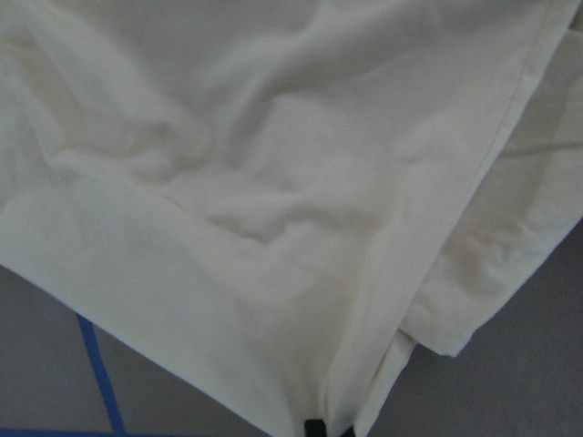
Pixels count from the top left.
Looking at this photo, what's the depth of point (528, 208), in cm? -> ~17.9 cm
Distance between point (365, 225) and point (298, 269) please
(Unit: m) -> ~0.037 m
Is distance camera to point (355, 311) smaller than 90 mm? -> no
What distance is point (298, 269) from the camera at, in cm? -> ~19.7 cm
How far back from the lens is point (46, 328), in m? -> ~0.277 m
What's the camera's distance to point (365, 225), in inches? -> ~7.6 in
